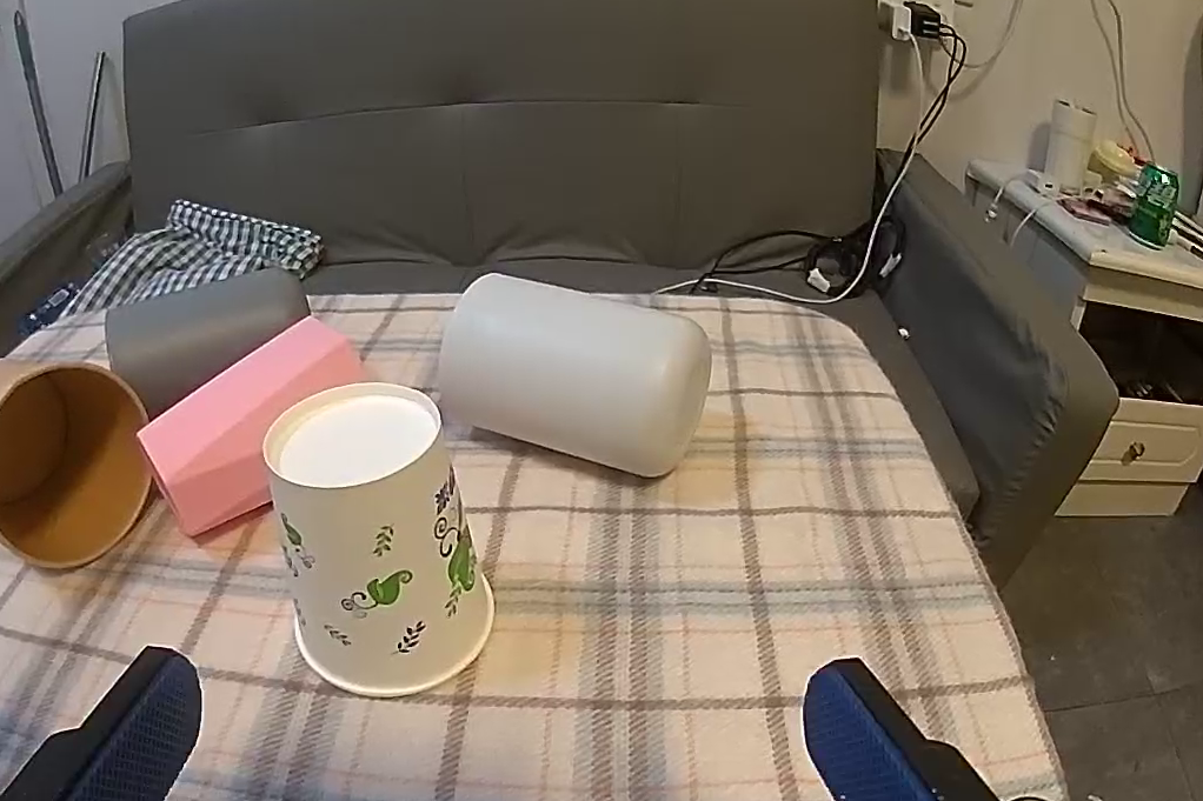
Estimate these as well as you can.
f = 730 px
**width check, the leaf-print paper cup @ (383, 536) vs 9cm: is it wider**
no

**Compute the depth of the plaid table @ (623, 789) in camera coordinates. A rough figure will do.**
~19cm

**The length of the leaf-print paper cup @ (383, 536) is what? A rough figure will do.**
~10cm

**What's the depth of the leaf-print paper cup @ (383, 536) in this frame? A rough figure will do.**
~20cm

